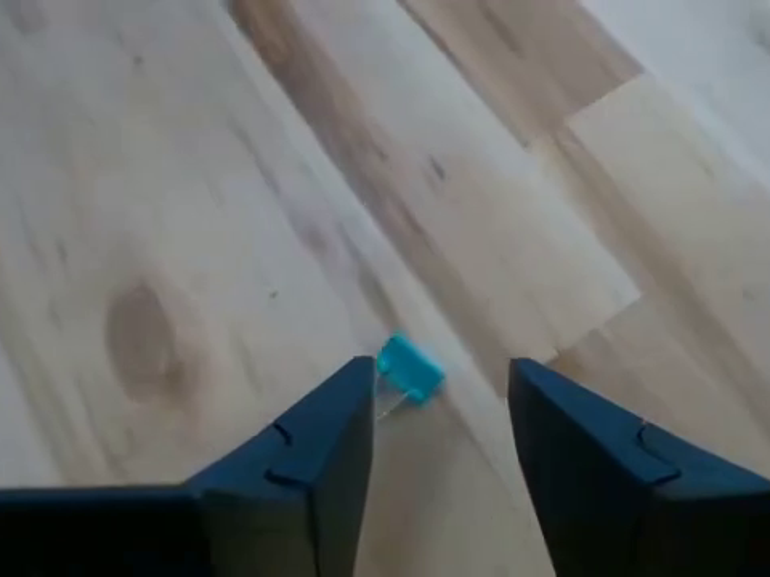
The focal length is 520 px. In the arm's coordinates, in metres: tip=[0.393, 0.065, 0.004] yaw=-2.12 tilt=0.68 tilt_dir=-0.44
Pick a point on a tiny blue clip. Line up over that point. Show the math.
Tiny blue clip: at (409, 369)
Spot straight below the gripper: (450, 385)
Error right in the image: about -0.009 m
Error up in the image: about 0.004 m
Image right, in the arm's axes = (cos(yaw), sin(yaw)) = (cos(-2.12), sin(-2.12)) = (-0.522, -0.853)
Image up, in the arm's axes = (-sin(yaw), cos(yaw)) = (0.853, -0.522)
Move = error right * image right + error up * image up = -0.009 * (-0.522, -0.853) + 0.004 * (0.853, -0.522) = (0.008, 0.006) m
Target = tip + move = (0.393, 0.065) + (0.008, 0.006) = (0.401, 0.071) m
Length of the move = sqrt(0.008^2 + 0.006^2) = 0.010 m
Lined up to begin with (within 0.02 m)? 0.010 < 0.02, so yes
